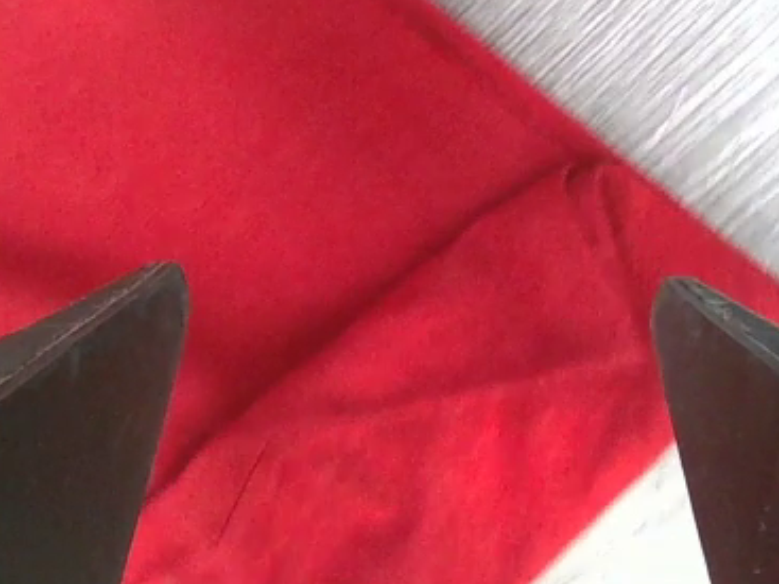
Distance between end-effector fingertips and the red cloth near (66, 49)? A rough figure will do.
~0.15m.
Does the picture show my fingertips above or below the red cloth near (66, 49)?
Below.
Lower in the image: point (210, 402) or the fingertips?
Point (210, 402).
